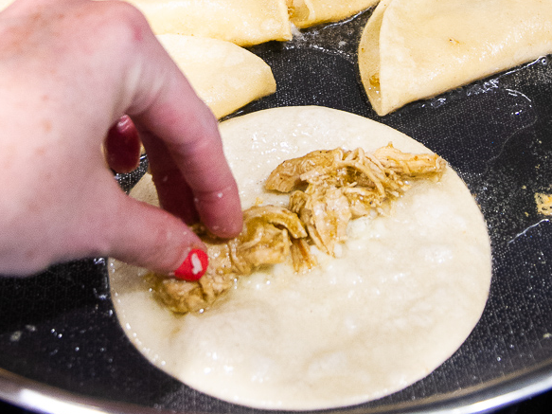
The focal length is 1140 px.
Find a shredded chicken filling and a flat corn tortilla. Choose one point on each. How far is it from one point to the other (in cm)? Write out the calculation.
Shredded chicken filling: pixel (301, 218), depth ≈ 44.0 cm
Flat corn tortilla: pixel (333, 300), depth ≈ 42.1 cm
Offset in the image plane ≈ 3.0 cm
Depth offset = 44.0 - 42.1 = 1.9 cm
Total distance = sqrt(offset in the image plane^2 + depth offset^2) = sqrt(3.0^2 + 1.9^2) = 3.6 cm
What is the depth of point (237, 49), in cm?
51.3
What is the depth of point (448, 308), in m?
0.42
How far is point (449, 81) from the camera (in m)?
0.51
